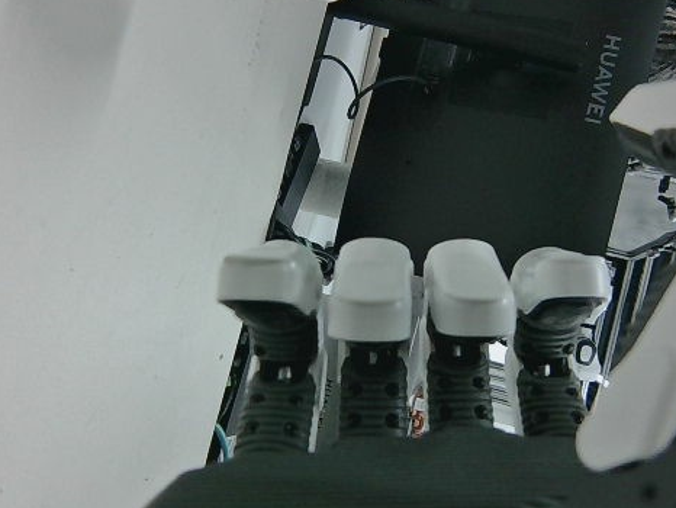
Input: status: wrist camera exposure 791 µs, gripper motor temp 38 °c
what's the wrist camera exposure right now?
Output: the wrist camera exposure is 791 µs.
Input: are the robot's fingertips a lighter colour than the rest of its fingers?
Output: yes, they're white
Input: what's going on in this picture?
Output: a robot hand with pale fingertips is held out beside a plain white surface, with a big dark panel and some cables beyond it.
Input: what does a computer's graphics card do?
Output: it handles drawing the images and video that get shown on the screen.
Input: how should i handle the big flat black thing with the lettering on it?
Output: hold it by the edges, gently
Input: Is the spot at [280, 273] less than 0.2 m from the camera? Return JSON.
Output: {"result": true}
Input: Estimate the distance from the camera to the black monitor at [504, 129]. Answer in m. Return JSON.
Output: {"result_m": 0.764}
